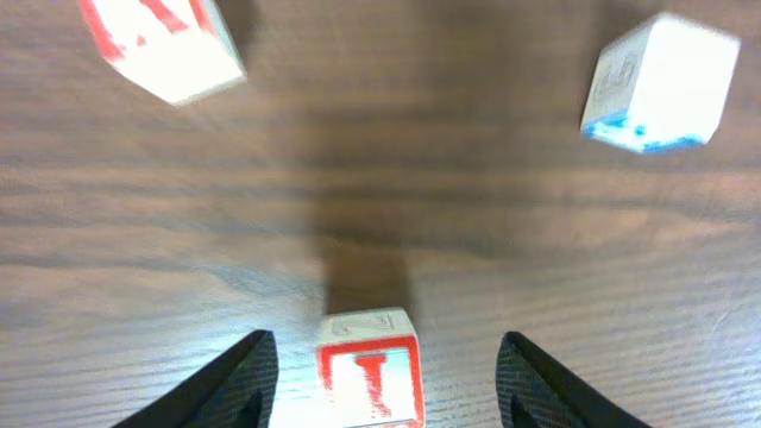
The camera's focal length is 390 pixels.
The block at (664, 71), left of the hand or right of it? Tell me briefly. right
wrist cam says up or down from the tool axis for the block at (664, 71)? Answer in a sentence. Shift up, then it points at the block at (664, 71).
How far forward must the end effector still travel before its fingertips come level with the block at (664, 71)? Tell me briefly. Around 5.6 cm forward.
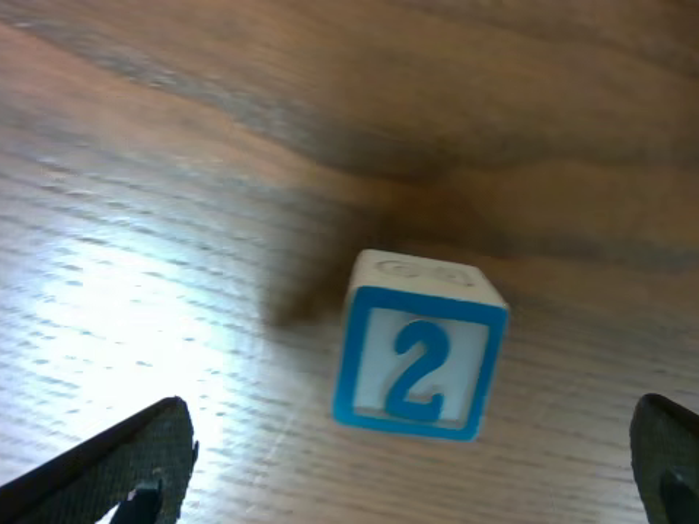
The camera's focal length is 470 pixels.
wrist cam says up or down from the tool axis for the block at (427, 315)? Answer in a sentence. Shift up, then it points at the block at (427, 315).
